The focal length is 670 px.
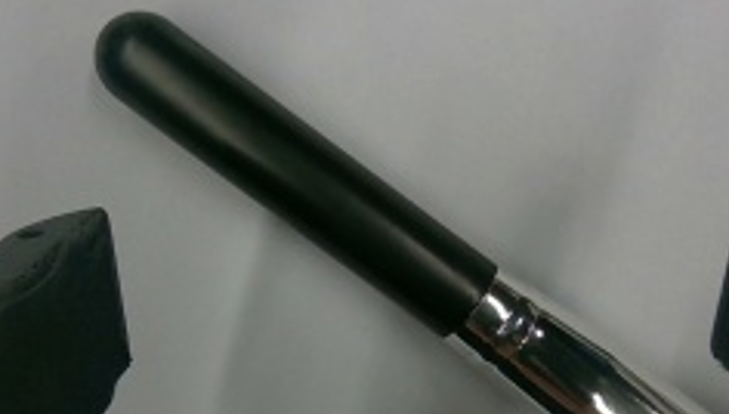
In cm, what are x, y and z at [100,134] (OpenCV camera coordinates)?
(-5.1, -1.4, 13.1)

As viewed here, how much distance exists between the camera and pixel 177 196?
132 millimetres

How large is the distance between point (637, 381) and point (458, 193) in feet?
0.157

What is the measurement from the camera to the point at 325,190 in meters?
0.116

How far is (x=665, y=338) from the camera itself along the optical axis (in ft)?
0.436

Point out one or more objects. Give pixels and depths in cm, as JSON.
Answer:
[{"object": "brush", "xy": [446, 298], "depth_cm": 11.6}]

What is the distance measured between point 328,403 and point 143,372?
3.8 centimetres

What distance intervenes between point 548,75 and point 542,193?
0.022 meters

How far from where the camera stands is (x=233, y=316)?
5.23 inches

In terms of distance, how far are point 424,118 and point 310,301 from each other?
0.138ft

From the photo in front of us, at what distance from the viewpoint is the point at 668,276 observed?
132 millimetres

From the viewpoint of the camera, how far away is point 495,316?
0.115 metres

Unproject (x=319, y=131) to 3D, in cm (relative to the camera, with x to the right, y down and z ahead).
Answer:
(-0.9, -1.4, 13.1)

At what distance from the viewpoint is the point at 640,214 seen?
13.2cm

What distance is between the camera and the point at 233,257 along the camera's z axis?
5.21 inches
